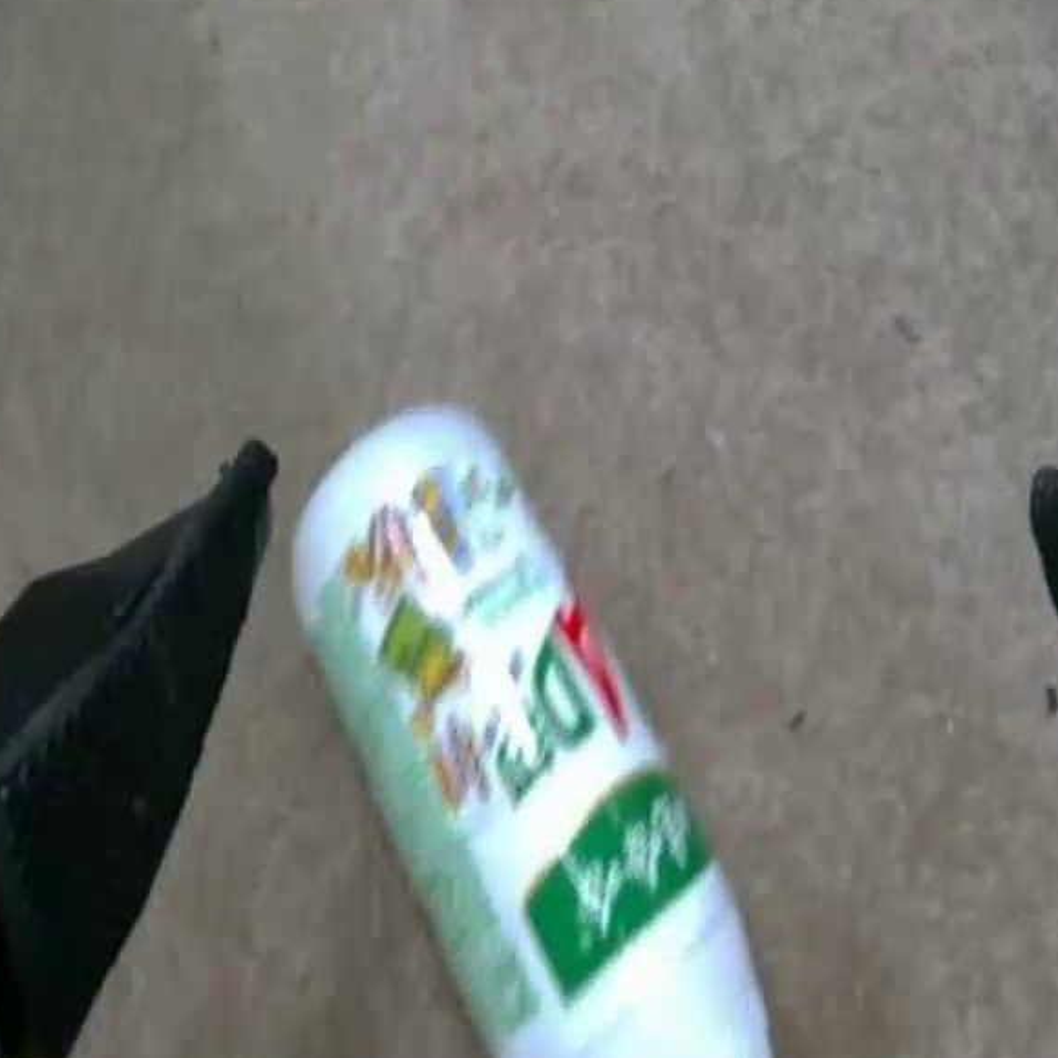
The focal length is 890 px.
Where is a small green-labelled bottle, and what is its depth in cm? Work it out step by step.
Position in the image: (514, 751)
Endpoints: (390, 831), (646, 718)
Size in the image = √((646 − 390)² + (831 − 718)²) = 280 px
True size ≈ 5.1 cm
Depth = focal length × true size ÷ size in the image = 890 × 5.1 ÷ 280 = 16.2 cm
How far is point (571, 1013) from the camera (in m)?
0.146
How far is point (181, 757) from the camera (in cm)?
10.2
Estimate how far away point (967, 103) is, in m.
0.311
